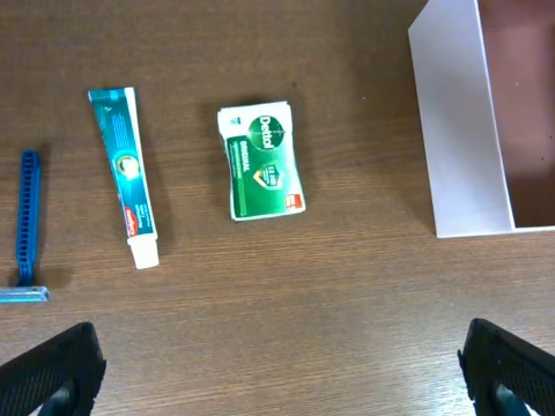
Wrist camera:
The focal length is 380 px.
Question: what depth is the spot at pixel column 142, row 95 at
Measure in cm. Number only.
Answer: 31.1

Question: i need the depth for the spot at pixel column 102, row 163
Measure in cm. Number only.
Answer: 30.0

Question: The spot at pixel column 47, row 234: less than 23 centimeters from camera?
Answer: No.

Question: Find the depth of the spot at pixel column 437, row 328. Measure in cm. Number only.
Answer: 30.2

Question: What's the range from the camera to the spot at pixel column 364, row 54? Measure in cm. Number only.
Answer: 33.1

Question: If you stretched a string from the spot at pixel column 142, row 95 straight to the spot at pixel column 437, row 328, how long would it be? Measure in cm. Number only.
Answer: 30.8

Question: How far would I have to move to get from the spot at pixel column 102, row 163 to the spot at pixel column 545, row 179 in a straight line? Measure in cm. Number only.
Answer: 37.8

